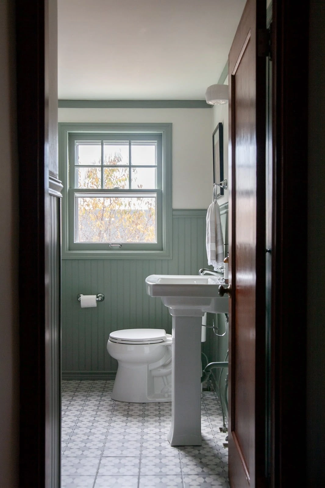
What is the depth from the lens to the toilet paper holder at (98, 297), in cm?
355.9
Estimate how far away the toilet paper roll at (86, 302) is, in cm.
347.9
